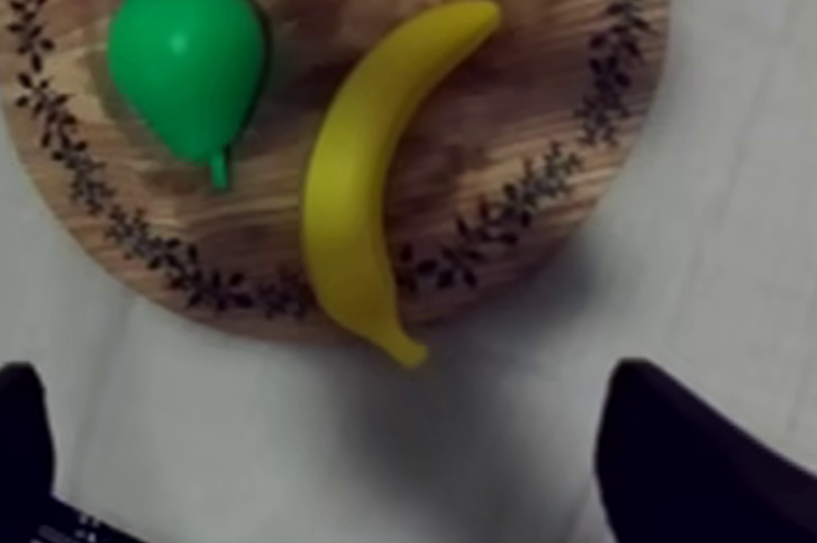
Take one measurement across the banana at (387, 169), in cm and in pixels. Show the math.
Physical size ≈ 12.7 cm
Opposite edges: (351, 331), (422, 13)
Size in pixels = sqrt((422 - 351)^2 + (331 - 13)^2) = 326 px
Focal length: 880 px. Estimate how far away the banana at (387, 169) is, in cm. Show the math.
Depth = focal length * physical size / size in pixels = 880 * 12.7 / 326 = 34.3 cm
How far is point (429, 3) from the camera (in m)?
0.359
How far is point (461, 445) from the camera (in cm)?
37.1
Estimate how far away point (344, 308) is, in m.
0.337
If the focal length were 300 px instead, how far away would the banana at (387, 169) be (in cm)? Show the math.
Depth = focal length * physical size / size in pixels = 300 * 12.7 / 326 = 11.7 cm
